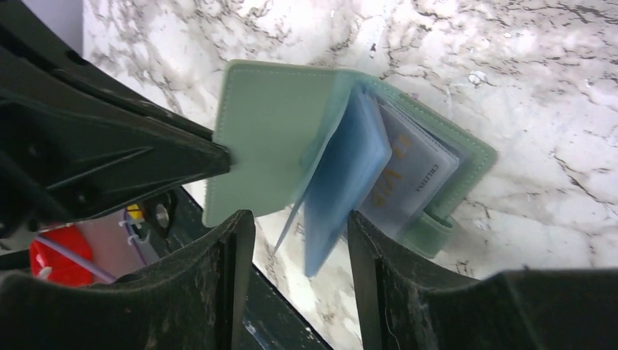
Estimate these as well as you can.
<question>Which direction, left or right, aligns the end effector with the credit card near x=421, y=165?</question>
<answer>right</answer>
<question>how far in front of the tool tip is the wallet near x=284, y=106, along the approach</question>
<answer>Roughly 4.7 cm.</answer>
<question>lateral offset of the wallet near x=284, y=106 from the gripper fingers?</question>
<answer>Just about 0.8 cm to the left.</answer>
<question>Is the credit card near x=421, y=165 still farther away than 1 cm along the line the tool tip is pointing? Reply YES or NO.</question>
<answer>YES</answer>
